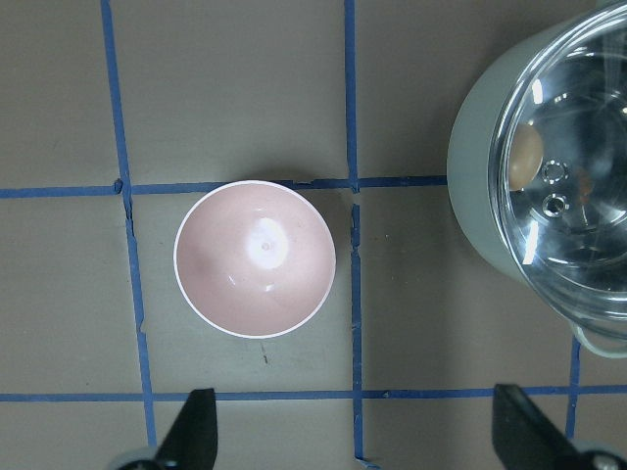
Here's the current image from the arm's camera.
Prompt: is the pink bowl seen at (256, 250) thinner than 0.06 meters across
Format: JSON
Response: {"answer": false}

